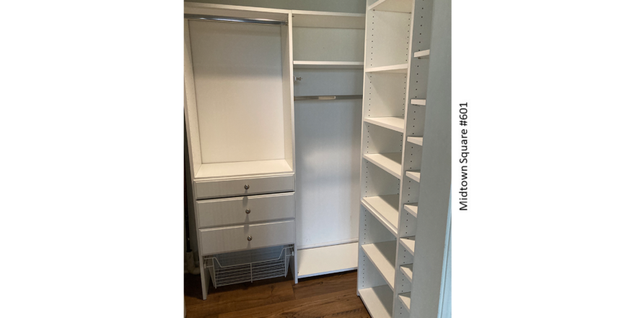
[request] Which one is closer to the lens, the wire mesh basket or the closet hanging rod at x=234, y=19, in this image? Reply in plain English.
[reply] The closet hanging rod, it seems.
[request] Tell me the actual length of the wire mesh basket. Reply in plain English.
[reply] I'd put the wire mesh basket at 0.59 meters.
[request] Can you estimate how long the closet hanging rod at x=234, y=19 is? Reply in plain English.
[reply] It comes to about 0.59 meters.
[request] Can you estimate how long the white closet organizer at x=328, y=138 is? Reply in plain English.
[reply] It's 1.85 meters long.
